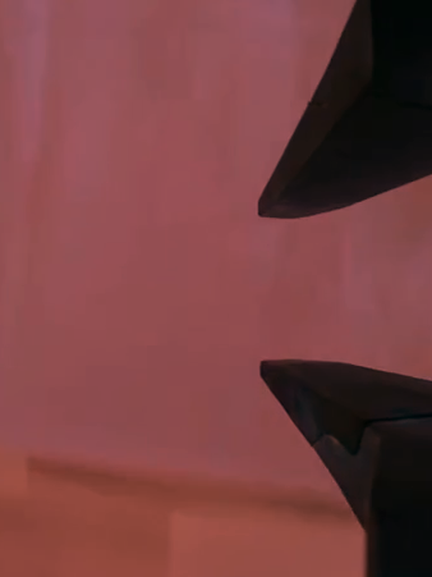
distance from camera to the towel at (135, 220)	20 centimeters
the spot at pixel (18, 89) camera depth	22 centimeters
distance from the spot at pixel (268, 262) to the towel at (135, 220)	7 centimeters
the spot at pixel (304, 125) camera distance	8 centimeters
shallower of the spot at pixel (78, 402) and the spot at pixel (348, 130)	the spot at pixel (348, 130)
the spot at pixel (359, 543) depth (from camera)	16 centimeters
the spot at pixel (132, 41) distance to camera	21 centimeters
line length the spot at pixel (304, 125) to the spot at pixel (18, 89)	20 centimeters
